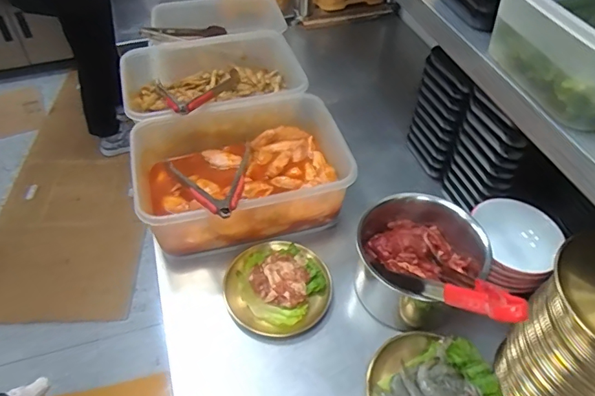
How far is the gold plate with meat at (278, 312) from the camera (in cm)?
71.8
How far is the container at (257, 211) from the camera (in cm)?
80.4
